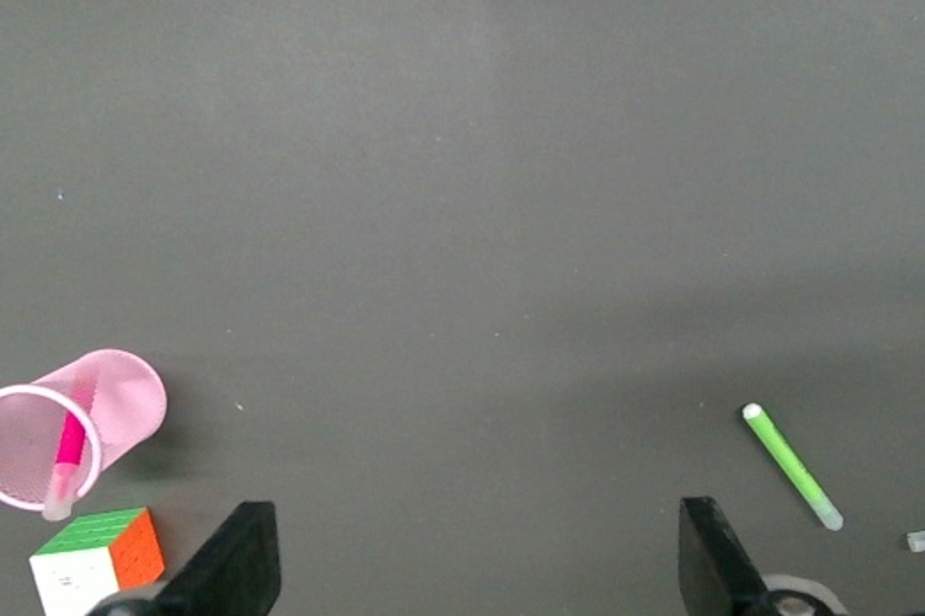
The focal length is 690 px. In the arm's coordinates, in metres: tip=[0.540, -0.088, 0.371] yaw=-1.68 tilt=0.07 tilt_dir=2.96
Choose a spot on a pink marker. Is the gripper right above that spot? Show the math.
Pink marker: at (70, 444)
Where the gripper would land: (513, 285)
Offset right in the picture ~ -0.301 m
Offset up in the picture ~ -0.088 m
Picture right, in the arm's axes = (cos(yaw), sin(yaw)) = (cos(-1.68), sin(-1.68)) = (-0.109, -0.994)
Picture up, in the arm's axes = (-sin(yaw), cos(yaw)) = (0.994, -0.109)
Move = offset right * picture right + offset up * picture up = -0.301 * (-0.109, -0.994) + (-0.088) * (0.994, -0.109) = (-0.055, 0.309) m
Target = tip + move = (0.540, -0.088) + (-0.055, 0.309) = (0.485, 0.221) m
Distance to move = sqrt((-0.055)**2 + 0.309**2) = 0.314 m
Lined up (within 0.02 m)? 0.314 >= 0.02, so no
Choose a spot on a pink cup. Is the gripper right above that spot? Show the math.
Pink cup: at (114, 387)
Where the gripper would land: (513, 285)
Offset right in the picture ~ -0.295 m
Offset up in the picture ~ -0.064 m
Picture right, in the arm's axes = (cos(yaw), sin(yaw)) = (cos(-1.68), sin(-1.68)) = (-0.109, -0.994)
Picture up, in the arm's axes = (-sin(yaw), cos(yaw)) = (0.994, -0.109)
Move = offset right * picture right + offset up * picture up = -0.295 * (-0.109, -0.994) + (-0.064) * (0.994, -0.109) = (-0.031, 0.300) m
Target = tip + move = (0.540, -0.088) + (-0.031, 0.300) = (0.509, 0.212) m
Distance to move = sqrt((-0.031)**2 + 0.300**2) = 0.302 m
Lined up (within 0.02 m)? 0.302 >= 0.02, so no
